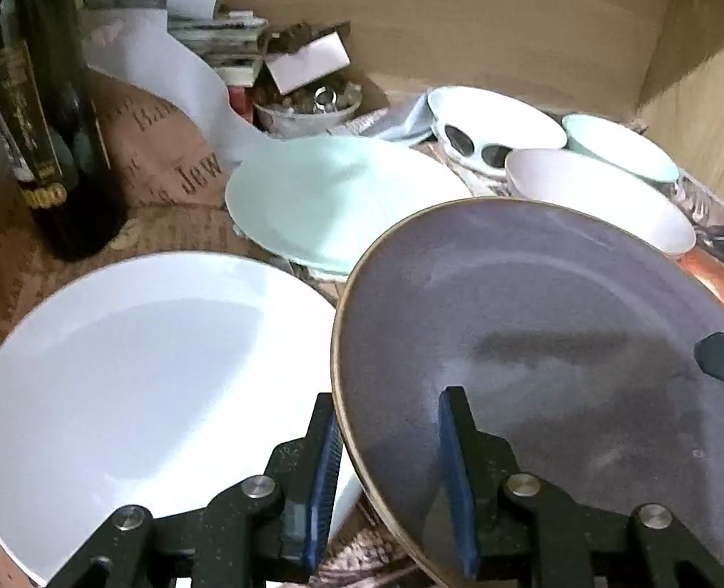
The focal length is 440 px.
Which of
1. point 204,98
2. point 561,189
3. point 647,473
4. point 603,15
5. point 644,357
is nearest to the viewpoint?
point 647,473

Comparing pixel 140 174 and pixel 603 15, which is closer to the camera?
pixel 140 174

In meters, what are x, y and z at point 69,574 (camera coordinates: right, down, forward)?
(-0.051, 0.048, 0.051)

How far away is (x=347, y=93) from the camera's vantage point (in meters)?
0.393

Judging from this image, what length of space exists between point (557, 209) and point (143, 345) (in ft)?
0.725

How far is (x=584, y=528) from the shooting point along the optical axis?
0.201 ft

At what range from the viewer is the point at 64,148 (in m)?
0.222

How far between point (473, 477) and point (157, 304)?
0.202 metres

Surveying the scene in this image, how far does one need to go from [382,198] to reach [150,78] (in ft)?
0.676

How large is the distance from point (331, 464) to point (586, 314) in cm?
13.5

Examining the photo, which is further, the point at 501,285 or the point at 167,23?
the point at 167,23

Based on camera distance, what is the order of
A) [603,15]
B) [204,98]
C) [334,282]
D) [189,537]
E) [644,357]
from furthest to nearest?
[603,15], [204,98], [334,282], [644,357], [189,537]

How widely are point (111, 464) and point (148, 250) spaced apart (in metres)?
0.155

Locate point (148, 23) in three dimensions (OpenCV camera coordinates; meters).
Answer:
(-0.163, -0.199, 0.251)

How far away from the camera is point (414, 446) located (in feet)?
0.403

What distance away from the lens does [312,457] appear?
92 millimetres

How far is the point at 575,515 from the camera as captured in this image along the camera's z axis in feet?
0.213

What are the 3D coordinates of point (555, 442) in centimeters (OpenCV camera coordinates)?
(6.8, 5.3, 13.9)

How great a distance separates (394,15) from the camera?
39.9 centimetres

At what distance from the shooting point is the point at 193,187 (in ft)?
0.980

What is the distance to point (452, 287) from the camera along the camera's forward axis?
0.169 metres

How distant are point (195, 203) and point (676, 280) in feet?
1.012

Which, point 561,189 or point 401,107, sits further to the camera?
point 401,107
